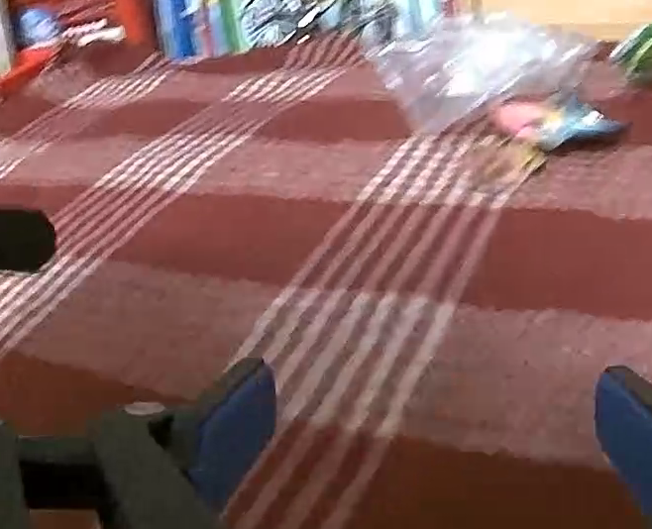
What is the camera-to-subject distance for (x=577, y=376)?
0.252 m

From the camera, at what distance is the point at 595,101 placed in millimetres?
462

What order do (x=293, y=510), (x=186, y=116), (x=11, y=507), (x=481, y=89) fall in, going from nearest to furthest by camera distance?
(x=11, y=507), (x=293, y=510), (x=481, y=89), (x=186, y=116)

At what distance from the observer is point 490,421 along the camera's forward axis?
246 mm

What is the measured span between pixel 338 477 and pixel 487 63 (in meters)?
0.274

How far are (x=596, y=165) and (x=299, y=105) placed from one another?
255mm

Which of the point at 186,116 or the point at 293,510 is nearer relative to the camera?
the point at 293,510

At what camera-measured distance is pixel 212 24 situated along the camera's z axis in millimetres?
808

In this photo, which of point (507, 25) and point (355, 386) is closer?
point (355, 386)

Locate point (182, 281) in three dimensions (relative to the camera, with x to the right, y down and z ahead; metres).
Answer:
(-0.073, 0.009, 0.370)

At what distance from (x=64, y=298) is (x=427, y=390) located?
0.213 meters

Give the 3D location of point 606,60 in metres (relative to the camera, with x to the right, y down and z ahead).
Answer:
(0.216, -0.158, 0.529)

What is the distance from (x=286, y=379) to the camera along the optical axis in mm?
290

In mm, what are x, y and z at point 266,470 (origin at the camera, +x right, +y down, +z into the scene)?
(-22, 71, 249)

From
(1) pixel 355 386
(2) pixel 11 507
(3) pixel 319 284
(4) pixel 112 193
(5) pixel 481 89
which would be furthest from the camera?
(4) pixel 112 193

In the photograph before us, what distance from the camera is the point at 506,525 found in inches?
8.19

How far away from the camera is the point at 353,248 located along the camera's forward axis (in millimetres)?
365

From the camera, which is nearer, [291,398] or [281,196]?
[291,398]

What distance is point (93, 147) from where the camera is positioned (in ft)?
1.895

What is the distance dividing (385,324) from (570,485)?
11.5 cm

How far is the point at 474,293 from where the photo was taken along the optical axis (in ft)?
1.022

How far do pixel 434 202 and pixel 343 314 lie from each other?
0.101 m

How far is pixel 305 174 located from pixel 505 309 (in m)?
0.193
